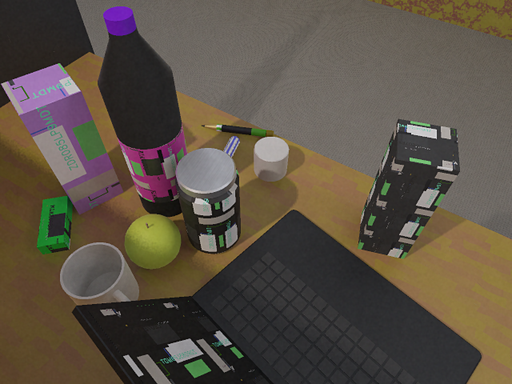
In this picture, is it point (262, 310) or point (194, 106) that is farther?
point (194, 106)

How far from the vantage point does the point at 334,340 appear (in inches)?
19.54

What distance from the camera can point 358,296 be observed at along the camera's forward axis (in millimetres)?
534

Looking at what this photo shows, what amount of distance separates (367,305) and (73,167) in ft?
1.483

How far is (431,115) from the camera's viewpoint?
2.168 meters

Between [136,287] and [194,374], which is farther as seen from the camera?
[136,287]

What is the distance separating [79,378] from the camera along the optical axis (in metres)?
0.478

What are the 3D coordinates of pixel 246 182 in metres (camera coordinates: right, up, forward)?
(-0.016, 0.016, 0.670)

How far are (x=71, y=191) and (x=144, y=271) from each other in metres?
0.163

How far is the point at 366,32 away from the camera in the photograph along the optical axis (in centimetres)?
268.8

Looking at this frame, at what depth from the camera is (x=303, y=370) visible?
474 millimetres

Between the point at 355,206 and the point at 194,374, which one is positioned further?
the point at 355,206

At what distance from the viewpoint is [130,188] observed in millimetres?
660

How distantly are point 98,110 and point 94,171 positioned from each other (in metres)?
0.244

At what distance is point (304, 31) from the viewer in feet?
8.815

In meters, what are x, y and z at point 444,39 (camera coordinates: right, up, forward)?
(1.271, 1.028, 2.643)

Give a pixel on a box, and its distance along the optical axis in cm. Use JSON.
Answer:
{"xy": [66, 134], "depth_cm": 51.7}

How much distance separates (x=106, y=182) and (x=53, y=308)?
0.197 metres
